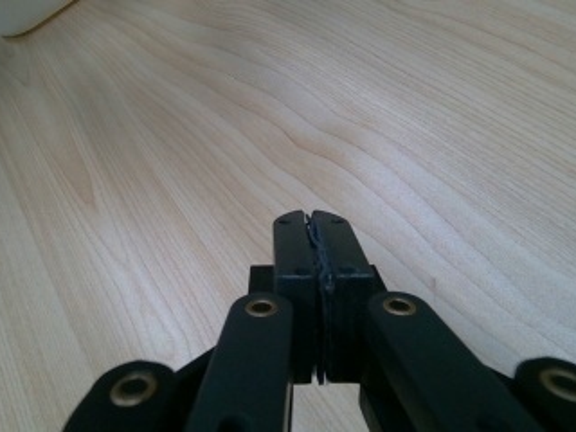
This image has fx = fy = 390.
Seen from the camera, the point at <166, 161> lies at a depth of 222 mm.
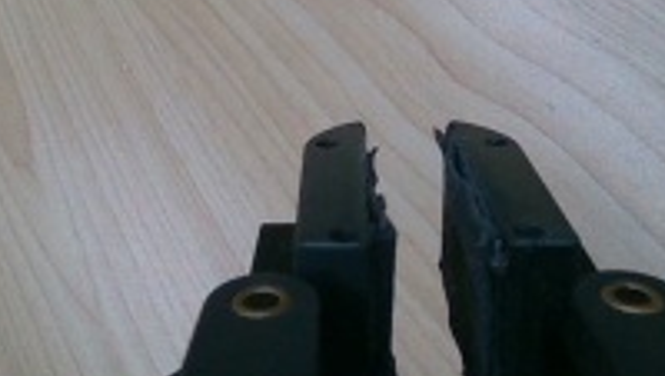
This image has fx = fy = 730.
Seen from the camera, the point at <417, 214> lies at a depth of 171 mm.
